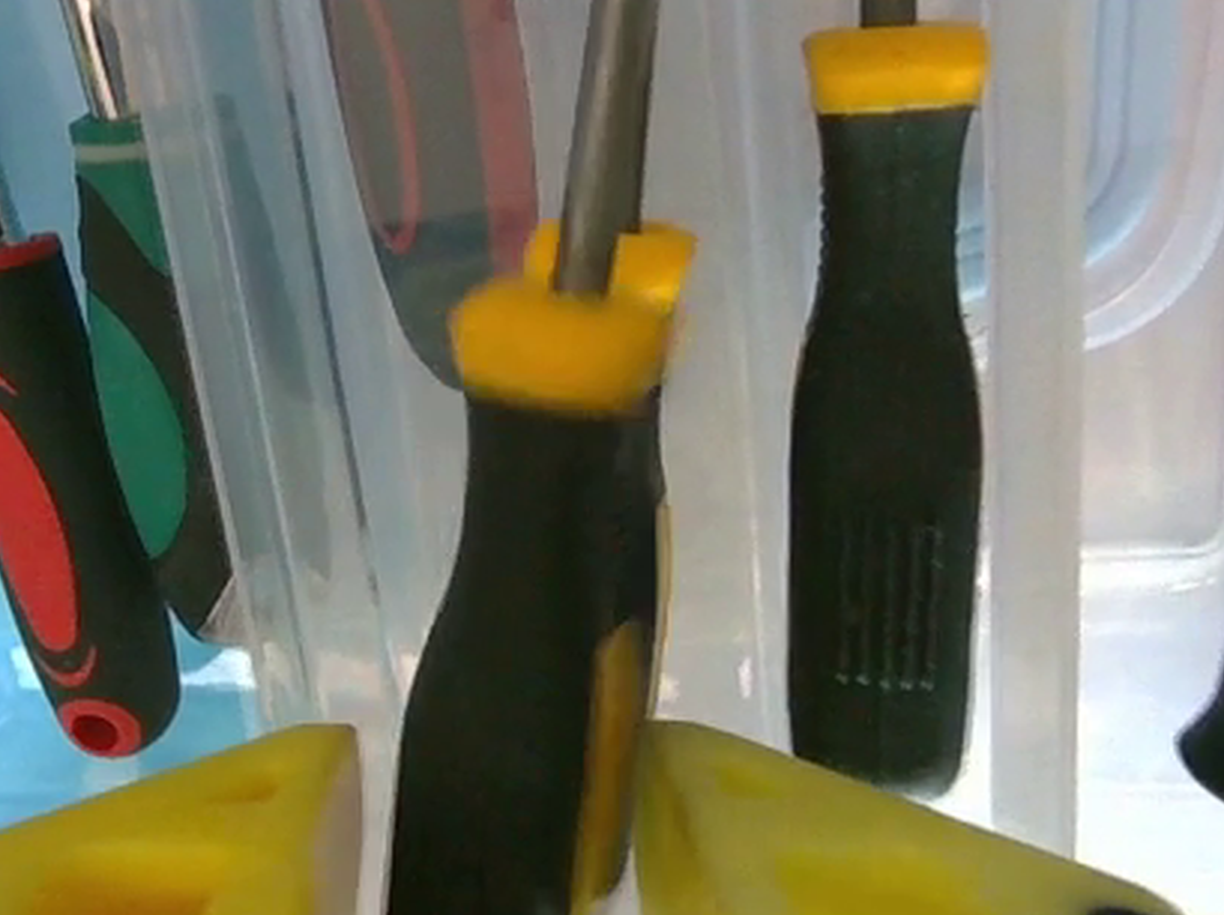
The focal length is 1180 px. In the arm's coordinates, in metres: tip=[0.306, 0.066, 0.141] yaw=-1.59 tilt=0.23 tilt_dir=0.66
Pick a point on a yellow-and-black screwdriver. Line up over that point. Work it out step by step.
Yellow-and-black screwdriver: pixel (519, 632)
Going straight down, the gripper lands at: (498, 781)
Error right in the image ≈ 0.003 m
Error up in the image ≈ 0.018 m
Image right, in the arm's axes = (cos(yaw), sin(yaw)) = (cos(-1.59), sin(-1.59)) = (-0.019, -1.000)
Image up, in the arm's axes = (-sin(yaw), cos(yaw)) = (1.000, -0.019)
Move = error right × image right + error up × image up = 0.003 × (-0.019, -1.000) + 0.018 × (1.000, -0.019) = (0.018, -0.003) m
New position = tip + move = (0.306, 0.066) + (0.018, -0.003) = (0.324, 0.063) m
Distance to move = √(0.018² + (-0.003)²) = 0.018 m
Lined up already (within 0.02 m)? 0.018 < 0.02, so yes
